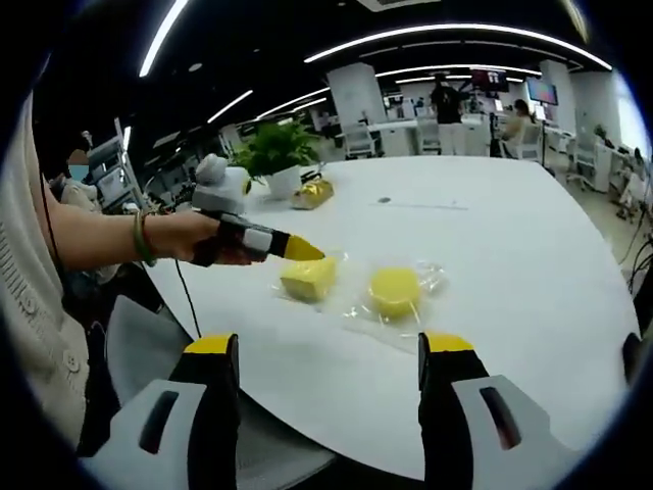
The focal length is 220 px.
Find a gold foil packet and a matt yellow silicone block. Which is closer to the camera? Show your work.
Gold foil packet: pixel (313, 193), depth ~ 71.5 cm
Matt yellow silicone block: pixel (307, 281), depth ~ 35.3 cm
Compare the depths: 35.3 < 71.5
Closer: matt yellow silicone block
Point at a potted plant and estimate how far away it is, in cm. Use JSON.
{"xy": [275, 153], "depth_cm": 74.8}
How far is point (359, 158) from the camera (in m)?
3.42
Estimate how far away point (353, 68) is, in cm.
394.8
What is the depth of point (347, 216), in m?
0.61
